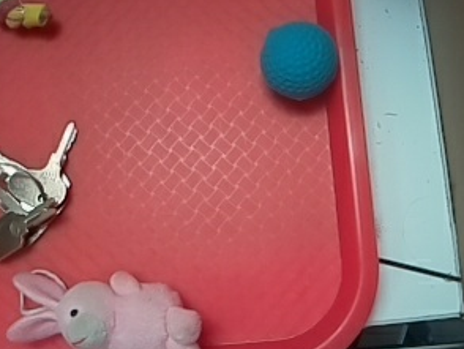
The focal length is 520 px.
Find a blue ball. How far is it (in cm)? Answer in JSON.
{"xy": [299, 60], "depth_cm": 26.9}
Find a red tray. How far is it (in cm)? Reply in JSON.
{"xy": [362, 225], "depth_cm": 27.9}
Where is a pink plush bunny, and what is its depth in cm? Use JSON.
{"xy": [111, 322], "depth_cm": 26.3}
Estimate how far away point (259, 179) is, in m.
0.294
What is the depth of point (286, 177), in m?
0.293
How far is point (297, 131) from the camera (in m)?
0.295
